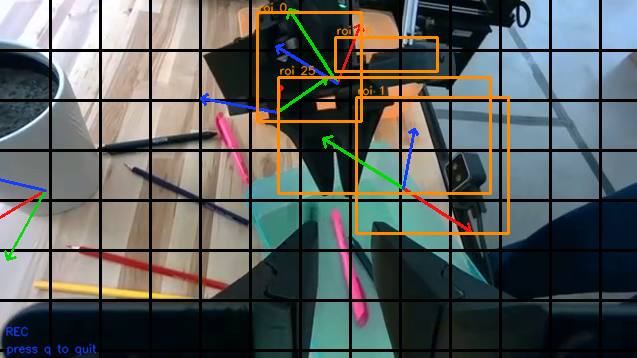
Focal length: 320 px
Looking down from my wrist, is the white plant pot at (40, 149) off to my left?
Yes

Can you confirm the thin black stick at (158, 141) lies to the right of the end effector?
No

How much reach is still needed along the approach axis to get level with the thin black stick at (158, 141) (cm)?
It's 31.6 cm.

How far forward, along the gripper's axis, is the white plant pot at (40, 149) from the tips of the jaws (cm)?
16.9 cm.

